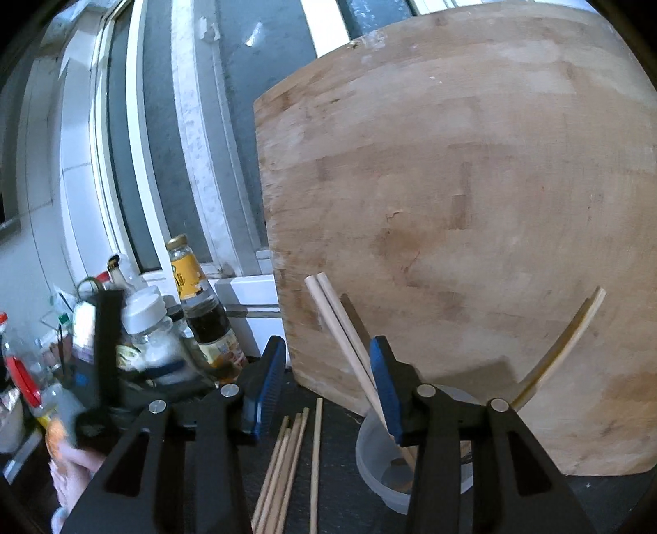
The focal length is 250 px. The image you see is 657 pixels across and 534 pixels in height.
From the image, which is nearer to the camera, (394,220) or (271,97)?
(394,220)

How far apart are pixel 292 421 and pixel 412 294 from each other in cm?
22.4

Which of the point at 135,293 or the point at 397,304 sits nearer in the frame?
the point at 397,304

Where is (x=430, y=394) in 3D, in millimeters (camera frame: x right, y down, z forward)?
(34, 39, 73)

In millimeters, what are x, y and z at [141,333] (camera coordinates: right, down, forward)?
(-265, 79, 280)

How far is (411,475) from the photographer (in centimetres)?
17.8

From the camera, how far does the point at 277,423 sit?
281 millimetres

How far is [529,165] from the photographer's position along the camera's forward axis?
0.101 metres

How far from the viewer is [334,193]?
0.207 meters

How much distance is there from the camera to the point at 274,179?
0.254 metres

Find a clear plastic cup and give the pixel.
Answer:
(380,463)

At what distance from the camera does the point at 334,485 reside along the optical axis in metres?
0.190

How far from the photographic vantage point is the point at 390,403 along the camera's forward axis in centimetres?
7.8

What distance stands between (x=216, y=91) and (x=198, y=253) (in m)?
0.276

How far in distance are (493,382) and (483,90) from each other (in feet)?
0.668

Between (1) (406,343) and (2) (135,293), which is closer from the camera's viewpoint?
(1) (406,343)

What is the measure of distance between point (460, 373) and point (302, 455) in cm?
19.1

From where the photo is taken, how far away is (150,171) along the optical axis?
33.4cm

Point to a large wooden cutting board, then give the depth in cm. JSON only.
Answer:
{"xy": [472, 229], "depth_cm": 14.0}
